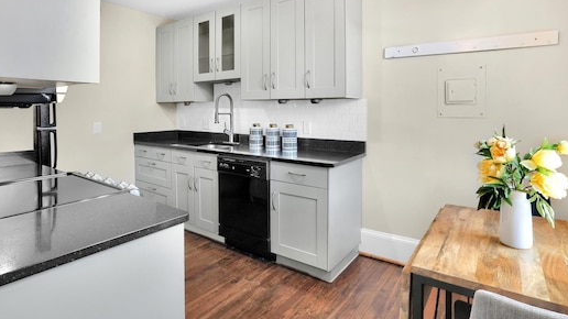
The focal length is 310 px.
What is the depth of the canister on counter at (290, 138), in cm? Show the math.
Opposite edges: (289, 124), (289, 152)
True span ≈ 27.0 cm
Span in pixels = 152 − 124 = 28 px
Distance = focal length × true span / span in pixels = 310 × 27.0 / 28 = 298.9 cm
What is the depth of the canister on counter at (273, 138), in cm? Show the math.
Opposite edges: (272, 123), (272, 153)
True span ≈ 30.1 cm
Span in pixels = 153 − 123 = 30 px
Distance = focal length × true span / span in pixels = 310 × 30.1 / 30 = 311.0 cm
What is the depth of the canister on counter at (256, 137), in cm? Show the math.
Opposite edges: (256, 123), (256, 151)
True span ≈ 28.5 cm
Span in pixels = 151 − 123 = 28 px
Distance = focal length × true span / span in pixels = 310 × 28.5 / 28 = 315.5 cm
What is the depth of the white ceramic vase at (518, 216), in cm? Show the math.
Opposite edges: (516, 190), (516, 249)
True span ≈ 23.7 cm
Span in pixels = 249 − 190 = 59 px
Distance = focal length × true span / span in pixels = 310 × 23.7 / 59 = 124.5 cm
